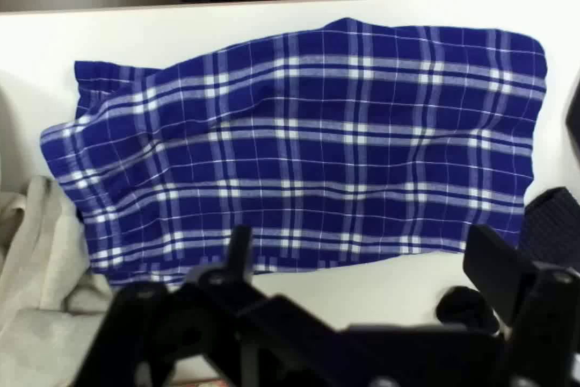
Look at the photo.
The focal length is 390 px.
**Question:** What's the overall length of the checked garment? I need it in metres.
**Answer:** 0.505 meters

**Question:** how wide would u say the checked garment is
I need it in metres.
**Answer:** 0.264 meters

